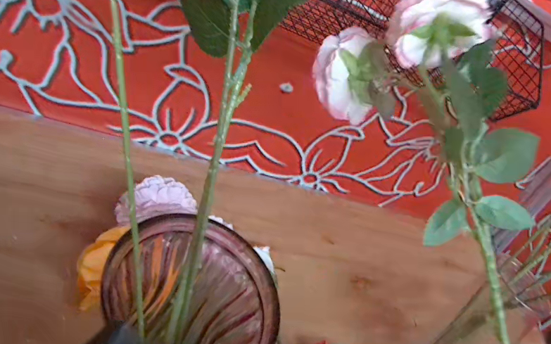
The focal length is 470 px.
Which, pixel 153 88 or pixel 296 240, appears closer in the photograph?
pixel 153 88

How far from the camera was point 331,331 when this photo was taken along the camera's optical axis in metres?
0.602

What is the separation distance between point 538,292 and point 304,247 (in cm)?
30.1

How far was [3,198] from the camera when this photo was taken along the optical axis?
0.518 metres

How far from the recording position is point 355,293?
66.4 centimetres

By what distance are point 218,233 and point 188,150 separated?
1.355 feet

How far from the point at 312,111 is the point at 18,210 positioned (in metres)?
0.377

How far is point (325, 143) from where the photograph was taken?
0.750m

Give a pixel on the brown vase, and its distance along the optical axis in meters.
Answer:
(215, 309), 0.312 meters

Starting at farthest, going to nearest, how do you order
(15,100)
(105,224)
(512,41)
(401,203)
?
(401,203)
(512,41)
(15,100)
(105,224)

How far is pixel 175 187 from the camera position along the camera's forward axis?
0.515 m

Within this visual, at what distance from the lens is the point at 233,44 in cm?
27.3

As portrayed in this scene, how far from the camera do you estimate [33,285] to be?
48.0cm

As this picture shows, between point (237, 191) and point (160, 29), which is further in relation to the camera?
point (237, 191)

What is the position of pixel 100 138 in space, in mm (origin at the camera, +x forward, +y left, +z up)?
(633, 215, 46)

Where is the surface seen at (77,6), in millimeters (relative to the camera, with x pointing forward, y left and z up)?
(549, 223, 180)

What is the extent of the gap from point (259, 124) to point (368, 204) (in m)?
0.272

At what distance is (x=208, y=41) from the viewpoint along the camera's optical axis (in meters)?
0.277
